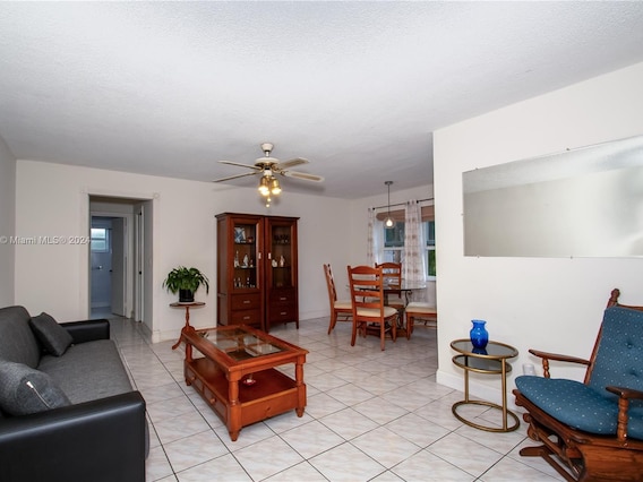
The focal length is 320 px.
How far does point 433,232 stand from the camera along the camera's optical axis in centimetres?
546

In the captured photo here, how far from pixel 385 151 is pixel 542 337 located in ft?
7.47

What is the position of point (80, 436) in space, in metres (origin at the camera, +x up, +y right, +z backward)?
(-0.80, -0.98, -1.25)

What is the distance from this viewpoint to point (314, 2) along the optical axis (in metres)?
1.43

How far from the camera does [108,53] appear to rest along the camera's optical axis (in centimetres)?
171

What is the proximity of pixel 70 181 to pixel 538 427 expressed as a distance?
203 inches

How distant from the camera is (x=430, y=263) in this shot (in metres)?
5.55

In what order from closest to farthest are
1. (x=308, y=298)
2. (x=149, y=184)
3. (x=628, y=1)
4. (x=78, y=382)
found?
(x=628, y=1) < (x=78, y=382) < (x=149, y=184) < (x=308, y=298)

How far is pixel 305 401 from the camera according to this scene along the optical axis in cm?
239

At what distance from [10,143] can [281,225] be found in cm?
338

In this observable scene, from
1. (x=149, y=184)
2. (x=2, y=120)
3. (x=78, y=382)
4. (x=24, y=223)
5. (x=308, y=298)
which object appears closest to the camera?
(x=78, y=382)

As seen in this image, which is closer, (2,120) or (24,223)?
(2,120)

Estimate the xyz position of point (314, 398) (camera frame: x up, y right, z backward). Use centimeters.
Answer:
(-133, -7, -268)

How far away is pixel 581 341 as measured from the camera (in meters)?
2.24

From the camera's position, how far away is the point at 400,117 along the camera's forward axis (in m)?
2.69

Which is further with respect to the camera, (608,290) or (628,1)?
(608,290)

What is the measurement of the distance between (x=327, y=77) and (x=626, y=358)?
95.0 inches

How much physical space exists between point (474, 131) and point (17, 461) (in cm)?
343

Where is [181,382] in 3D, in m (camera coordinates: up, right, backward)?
(-1.35, -1.33, -2.97)

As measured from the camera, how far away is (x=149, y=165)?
12.8 ft

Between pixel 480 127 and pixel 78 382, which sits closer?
pixel 78 382

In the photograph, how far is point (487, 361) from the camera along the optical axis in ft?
8.51

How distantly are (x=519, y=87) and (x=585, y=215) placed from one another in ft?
3.25
